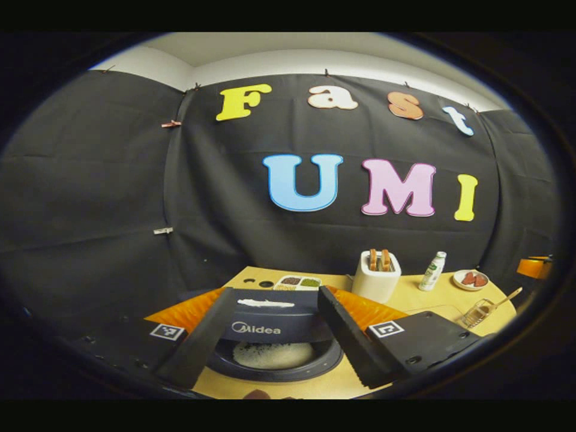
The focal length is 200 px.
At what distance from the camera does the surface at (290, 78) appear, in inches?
28.6 in.
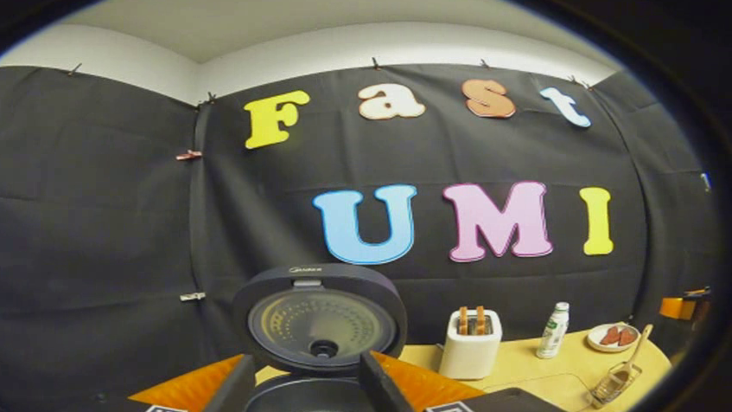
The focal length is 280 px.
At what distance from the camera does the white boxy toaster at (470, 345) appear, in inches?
19.9 in.
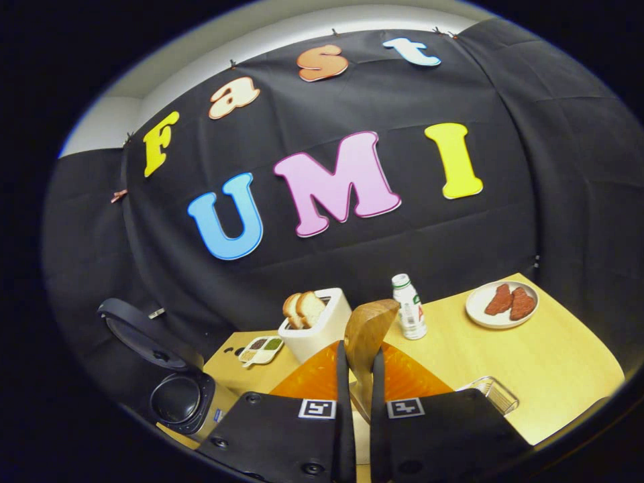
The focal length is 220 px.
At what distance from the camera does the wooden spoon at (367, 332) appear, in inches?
4.1 in.
